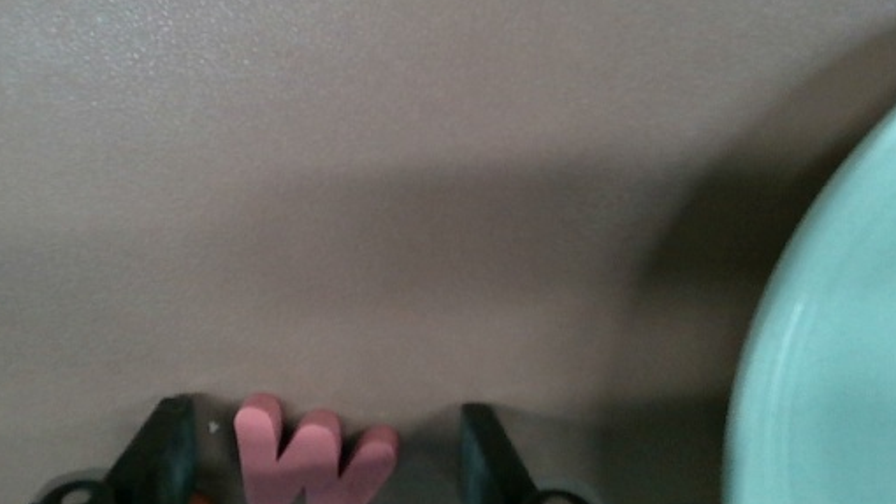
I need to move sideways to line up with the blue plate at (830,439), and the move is 10.3 cm right.
